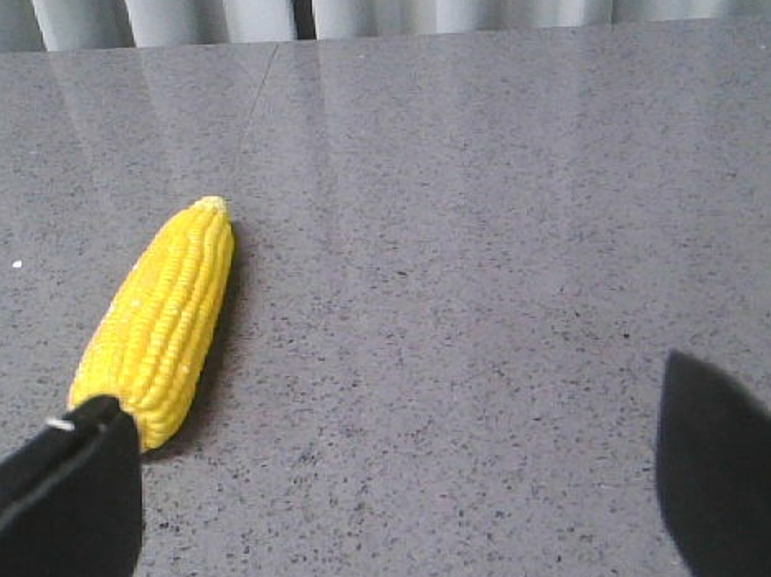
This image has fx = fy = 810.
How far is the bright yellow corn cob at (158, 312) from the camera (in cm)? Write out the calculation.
Physical span: about 4.9 cm
Endpoints: (118, 292), (210, 338)
Span in pixels = sqrt((210 - 118)^2 + (338 - 292)^2) = 103 px
Distance from the camera = focal length * physical span / span in pixels = 810 * 4.9 / 103 = 38.5 cm
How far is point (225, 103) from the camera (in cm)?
65.9
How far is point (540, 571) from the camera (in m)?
0.305
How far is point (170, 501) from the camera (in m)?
0.341
